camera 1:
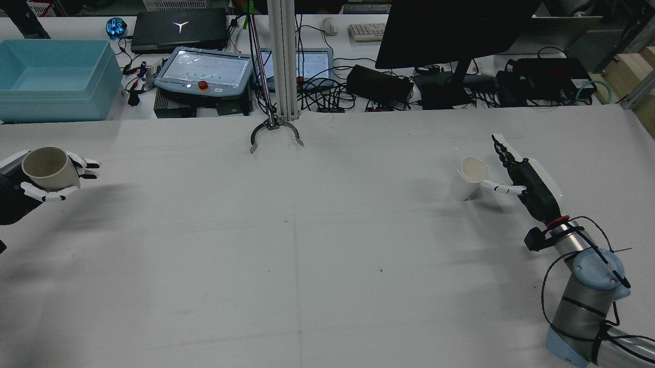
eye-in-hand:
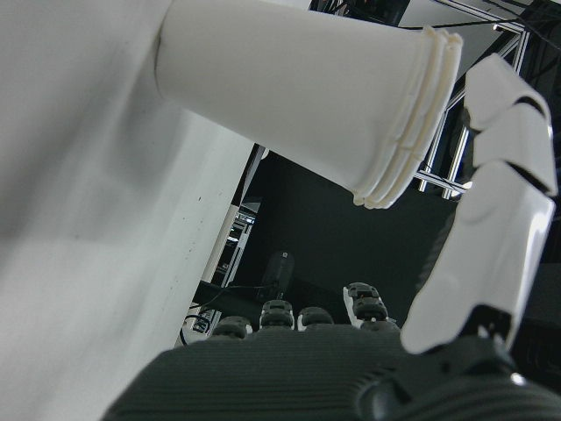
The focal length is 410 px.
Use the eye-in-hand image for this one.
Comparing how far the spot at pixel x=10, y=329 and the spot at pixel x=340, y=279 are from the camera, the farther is the spot at pixel x=340, y=279.
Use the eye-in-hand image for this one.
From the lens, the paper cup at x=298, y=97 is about 162mm away.
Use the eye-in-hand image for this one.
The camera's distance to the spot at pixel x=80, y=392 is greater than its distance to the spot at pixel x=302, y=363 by 135mm.
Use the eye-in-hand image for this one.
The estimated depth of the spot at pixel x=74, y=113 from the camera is 133mm.
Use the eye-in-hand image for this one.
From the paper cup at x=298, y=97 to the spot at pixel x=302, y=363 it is 105mm.
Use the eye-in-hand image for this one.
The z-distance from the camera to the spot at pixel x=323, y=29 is 162mm.
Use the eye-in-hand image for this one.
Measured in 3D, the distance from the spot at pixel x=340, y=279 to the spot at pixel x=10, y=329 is 567mm.
